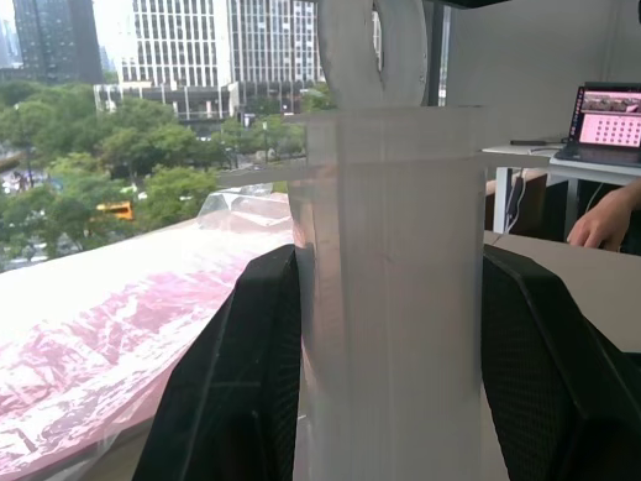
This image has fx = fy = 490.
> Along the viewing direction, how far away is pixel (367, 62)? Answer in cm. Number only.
8.1
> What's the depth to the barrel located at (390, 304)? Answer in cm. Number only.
8.4
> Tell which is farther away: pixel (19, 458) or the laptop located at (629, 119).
laptop located at (629, 119)
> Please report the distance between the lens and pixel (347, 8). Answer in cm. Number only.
8.1
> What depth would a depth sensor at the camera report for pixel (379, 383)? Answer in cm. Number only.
8.9
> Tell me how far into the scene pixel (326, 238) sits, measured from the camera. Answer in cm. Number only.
8.4
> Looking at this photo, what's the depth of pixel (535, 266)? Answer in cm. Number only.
7.7
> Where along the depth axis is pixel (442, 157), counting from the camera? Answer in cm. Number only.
7.9
